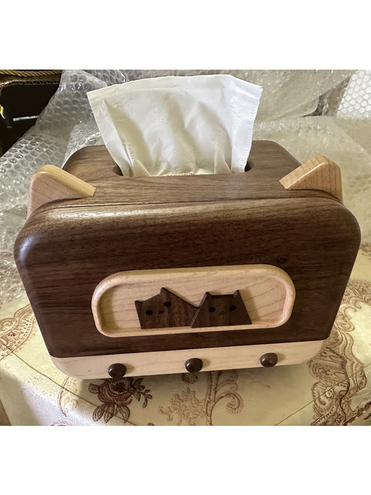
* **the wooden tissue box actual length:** 21.3 centimetres
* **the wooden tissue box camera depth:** 33.6 centimetres
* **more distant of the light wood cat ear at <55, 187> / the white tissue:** the white tissue
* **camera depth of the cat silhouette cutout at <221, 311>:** 35.4 centimetres
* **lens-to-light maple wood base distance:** 38.2 centimetres
